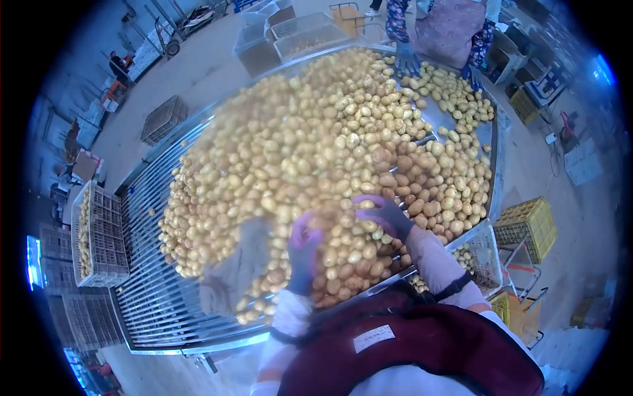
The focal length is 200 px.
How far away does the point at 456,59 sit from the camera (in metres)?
0.638

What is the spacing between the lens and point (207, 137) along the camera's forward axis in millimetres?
625

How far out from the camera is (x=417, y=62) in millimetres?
667

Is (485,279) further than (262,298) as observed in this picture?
Yes

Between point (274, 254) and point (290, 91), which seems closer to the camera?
point (274, 254)

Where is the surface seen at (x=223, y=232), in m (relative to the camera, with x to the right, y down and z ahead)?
(-0.344, 0.097, 0.602)

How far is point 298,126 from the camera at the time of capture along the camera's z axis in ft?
2.071

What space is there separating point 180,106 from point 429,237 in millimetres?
1978

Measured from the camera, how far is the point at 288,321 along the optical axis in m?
0.361

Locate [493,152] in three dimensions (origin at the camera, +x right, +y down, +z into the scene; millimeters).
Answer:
(655, -199, 584)

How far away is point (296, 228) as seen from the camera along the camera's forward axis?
0.430 metres

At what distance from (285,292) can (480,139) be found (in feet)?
2.890

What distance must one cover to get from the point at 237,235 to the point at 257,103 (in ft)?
1.503

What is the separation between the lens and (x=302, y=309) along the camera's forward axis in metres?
0.367

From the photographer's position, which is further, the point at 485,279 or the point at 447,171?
the point at 485,279

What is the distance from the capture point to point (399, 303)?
0.420 m

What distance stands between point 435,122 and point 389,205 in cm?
46.0

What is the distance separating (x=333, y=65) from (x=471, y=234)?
780 mm

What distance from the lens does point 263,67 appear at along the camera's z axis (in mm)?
1204

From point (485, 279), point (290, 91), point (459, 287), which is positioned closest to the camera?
point (459, 287)

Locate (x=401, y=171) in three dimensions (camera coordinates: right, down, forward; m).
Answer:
(0.232, -0.100, 0.608)

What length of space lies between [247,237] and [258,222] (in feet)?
0.184

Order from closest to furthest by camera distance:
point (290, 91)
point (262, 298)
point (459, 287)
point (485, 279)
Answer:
point (459, 287) < point (262, 298) < point (290, 91) < point (485, 279)
